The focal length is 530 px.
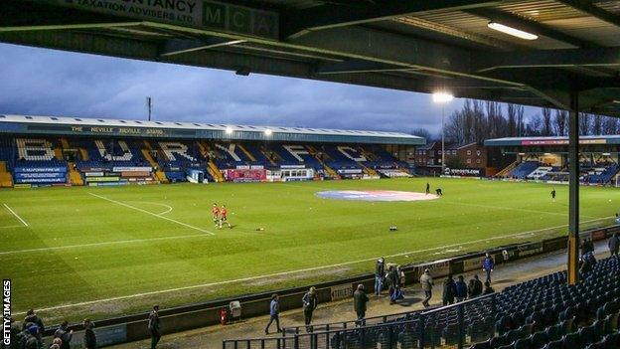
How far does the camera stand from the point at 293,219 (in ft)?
119

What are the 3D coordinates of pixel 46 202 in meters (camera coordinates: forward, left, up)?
(43.53, 21.87, -2.31)

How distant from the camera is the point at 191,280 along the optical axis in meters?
20.7

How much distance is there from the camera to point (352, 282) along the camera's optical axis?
1970cm

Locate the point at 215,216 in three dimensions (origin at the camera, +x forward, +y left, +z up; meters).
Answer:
(33.56, 6.06, -2.67)

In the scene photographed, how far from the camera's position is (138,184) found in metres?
63.8

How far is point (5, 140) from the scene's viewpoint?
212 feet

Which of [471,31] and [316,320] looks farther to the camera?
[316,320]

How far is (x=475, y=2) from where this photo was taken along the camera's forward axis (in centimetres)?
698

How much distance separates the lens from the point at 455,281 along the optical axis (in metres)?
19.6

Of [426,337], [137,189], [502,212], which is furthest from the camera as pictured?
[137,189]

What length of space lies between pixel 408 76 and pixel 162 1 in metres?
9.18

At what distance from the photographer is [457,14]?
915 cm

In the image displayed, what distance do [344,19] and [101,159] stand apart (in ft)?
214

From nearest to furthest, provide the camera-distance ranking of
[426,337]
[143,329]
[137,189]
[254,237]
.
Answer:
[426,337]
[143,329]
[254,237]
[137,189]

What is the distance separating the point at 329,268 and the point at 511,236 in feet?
46.4

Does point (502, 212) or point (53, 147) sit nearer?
point (502, 212)

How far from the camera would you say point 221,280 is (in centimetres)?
2077

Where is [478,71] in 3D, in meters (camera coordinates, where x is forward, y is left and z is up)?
(12.22, -3.92, 2.40)

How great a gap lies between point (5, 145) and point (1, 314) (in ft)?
181

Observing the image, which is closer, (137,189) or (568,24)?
(568,24)

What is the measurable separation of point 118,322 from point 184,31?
9.80 metres

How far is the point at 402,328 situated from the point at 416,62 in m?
6.02
